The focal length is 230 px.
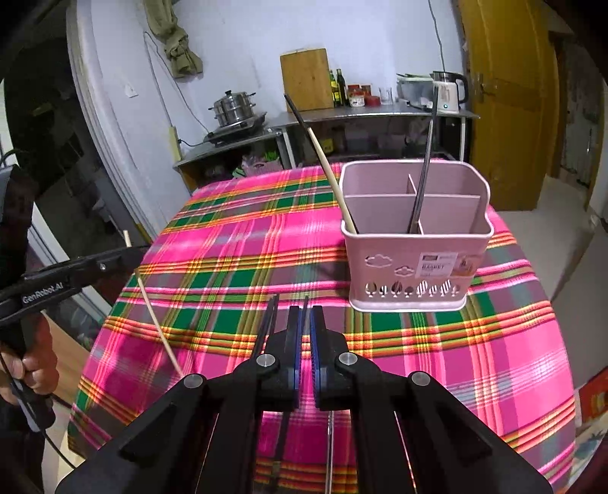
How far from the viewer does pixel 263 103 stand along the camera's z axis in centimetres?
140.3

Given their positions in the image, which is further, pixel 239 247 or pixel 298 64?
pixel 298 64

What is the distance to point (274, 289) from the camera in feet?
1.046

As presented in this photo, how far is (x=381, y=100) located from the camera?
4.031ft

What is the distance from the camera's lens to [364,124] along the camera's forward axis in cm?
133.7

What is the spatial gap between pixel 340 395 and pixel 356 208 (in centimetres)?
19.1

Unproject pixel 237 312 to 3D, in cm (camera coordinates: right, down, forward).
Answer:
(-8.9, 7.8, 30.3)

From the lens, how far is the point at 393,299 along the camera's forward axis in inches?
9.73

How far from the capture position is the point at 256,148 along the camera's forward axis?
1258mm

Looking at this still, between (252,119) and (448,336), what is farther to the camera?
(252,119)

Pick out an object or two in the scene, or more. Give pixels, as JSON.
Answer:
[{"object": "thin metal chopstick", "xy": [330, 448]}]

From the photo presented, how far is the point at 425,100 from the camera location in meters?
1.032

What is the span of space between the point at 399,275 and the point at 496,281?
0.167m

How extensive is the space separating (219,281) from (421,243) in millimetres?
294

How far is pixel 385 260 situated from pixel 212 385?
18.3 cm

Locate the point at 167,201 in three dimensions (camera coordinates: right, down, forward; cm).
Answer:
(-85.7, -33.7, 126.6)

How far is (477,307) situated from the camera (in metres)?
0.222

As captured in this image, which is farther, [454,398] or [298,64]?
[298,64]
